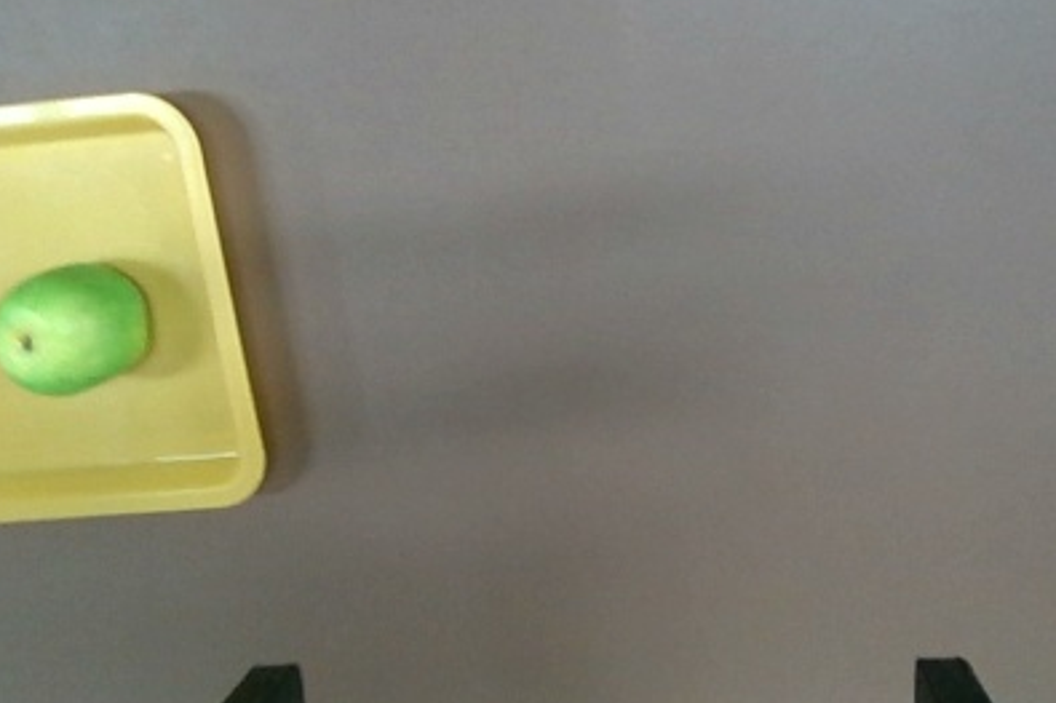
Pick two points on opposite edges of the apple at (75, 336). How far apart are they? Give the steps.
Actual span ≈ 7.2 cm
Edge pixels: (44, 274), (99, 384)
Apparent span = √((99 - 44)² + (384 - 274)²) = 123 px
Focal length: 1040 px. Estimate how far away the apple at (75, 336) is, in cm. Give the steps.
Distance from the camera = focal length · actual span / apparent span = 1040 · 7.2 / 123 = 60.9 cm
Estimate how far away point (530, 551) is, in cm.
69.4
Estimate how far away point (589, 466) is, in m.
0.674
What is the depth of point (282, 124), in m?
0.628
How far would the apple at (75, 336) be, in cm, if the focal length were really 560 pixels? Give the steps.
Distance from the camera = focal length · actual span / apparent span = 560 · 7.2 / 123 = 32.8 cm
